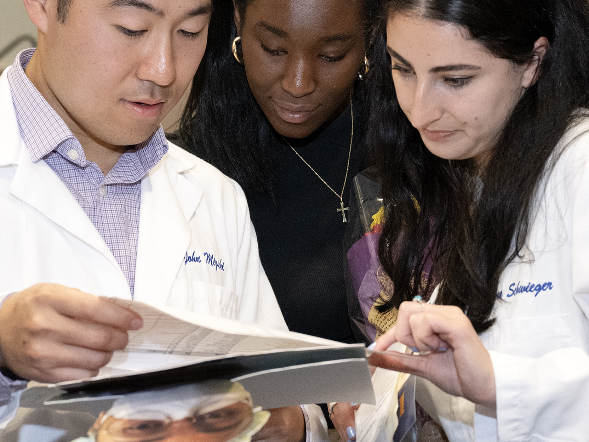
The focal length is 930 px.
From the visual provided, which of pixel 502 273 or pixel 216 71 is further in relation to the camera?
pixel 216 71

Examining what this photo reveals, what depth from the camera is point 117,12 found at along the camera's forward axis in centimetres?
124

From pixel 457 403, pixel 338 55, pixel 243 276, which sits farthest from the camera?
pixel 338 55

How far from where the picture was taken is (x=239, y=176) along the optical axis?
1.98 metres

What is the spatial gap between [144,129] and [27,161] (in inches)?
6.8

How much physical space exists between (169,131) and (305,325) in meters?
0.68

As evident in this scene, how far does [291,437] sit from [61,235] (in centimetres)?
43

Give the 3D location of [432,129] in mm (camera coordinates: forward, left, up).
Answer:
(1363, -203, 135)

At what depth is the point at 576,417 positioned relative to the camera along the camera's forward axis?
107cm

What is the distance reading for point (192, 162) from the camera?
1.56 m

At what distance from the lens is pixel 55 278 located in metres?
1.29

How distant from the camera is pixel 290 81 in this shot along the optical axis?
1.82 metres

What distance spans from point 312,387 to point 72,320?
281mm

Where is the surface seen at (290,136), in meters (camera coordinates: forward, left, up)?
(1.93, 0.01, 0.18)

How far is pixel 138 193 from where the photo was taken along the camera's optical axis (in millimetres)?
1463

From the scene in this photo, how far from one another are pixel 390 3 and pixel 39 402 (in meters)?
0.77

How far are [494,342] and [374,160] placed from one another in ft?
1.71

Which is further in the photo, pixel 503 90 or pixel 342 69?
pixel 342 69

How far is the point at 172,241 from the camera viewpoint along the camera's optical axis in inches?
54.7

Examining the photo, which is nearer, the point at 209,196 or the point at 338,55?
the point at 209,196

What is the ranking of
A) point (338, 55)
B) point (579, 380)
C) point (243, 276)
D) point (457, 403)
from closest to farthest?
point (579, 380), point (457, 403), point (243, 276), point (338, 55)

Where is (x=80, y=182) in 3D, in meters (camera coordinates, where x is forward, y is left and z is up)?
(1.39, 0.32, 0.06)

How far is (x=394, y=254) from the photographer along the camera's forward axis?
1554 millimetres
